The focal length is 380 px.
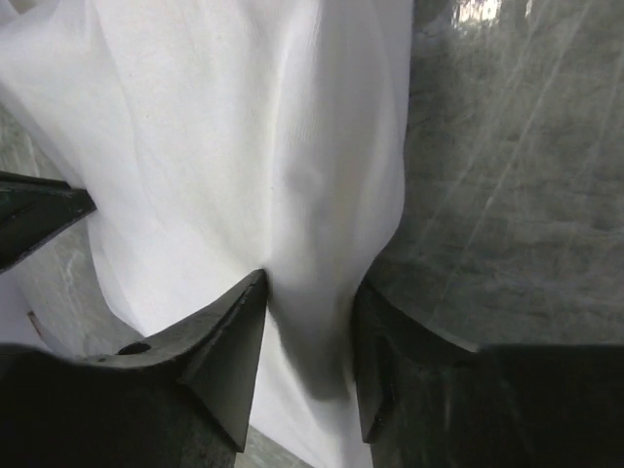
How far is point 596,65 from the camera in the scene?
8.1 cm

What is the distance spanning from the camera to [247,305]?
4.29 inches

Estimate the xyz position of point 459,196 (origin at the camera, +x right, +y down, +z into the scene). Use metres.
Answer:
(0.041, -0.010, 0.112)

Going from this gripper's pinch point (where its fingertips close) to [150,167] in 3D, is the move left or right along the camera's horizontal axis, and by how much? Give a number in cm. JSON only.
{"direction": "left", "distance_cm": 6.7}

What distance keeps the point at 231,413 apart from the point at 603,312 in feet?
0.326

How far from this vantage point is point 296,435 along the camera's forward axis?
162 mm

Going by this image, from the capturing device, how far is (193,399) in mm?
66

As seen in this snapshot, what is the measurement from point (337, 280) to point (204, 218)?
71 mm

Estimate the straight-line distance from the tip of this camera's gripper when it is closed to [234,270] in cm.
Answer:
3.3

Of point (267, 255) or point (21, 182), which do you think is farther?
point (21, 182)

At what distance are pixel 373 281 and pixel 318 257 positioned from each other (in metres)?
0.043

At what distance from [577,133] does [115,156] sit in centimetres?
18.9

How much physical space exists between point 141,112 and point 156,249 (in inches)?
3.30

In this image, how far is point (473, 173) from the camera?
0.349 ft

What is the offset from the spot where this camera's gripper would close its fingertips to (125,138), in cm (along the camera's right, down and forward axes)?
(-8.3, -6.1, 2.3)

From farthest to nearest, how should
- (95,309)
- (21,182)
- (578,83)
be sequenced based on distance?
1. (95,309)
2. (21,182)
3. (578,83)

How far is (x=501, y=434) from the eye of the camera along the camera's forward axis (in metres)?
0.031

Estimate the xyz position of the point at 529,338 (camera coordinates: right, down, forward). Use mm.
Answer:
(65, 33, 117)

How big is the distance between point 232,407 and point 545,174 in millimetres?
96

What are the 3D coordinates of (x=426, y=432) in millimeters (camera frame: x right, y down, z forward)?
(14, 27, 51)

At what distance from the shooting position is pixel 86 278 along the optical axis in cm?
40.4

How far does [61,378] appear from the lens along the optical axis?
0.124 feet

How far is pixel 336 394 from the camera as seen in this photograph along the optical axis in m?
0.133

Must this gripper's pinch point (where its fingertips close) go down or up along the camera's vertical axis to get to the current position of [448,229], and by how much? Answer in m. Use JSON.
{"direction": "up", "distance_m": 0.019}

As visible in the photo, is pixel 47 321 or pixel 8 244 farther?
pixel 47 321

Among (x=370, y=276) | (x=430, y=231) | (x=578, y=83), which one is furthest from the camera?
(x=370, y=276)

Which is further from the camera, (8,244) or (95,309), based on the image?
(95,309)
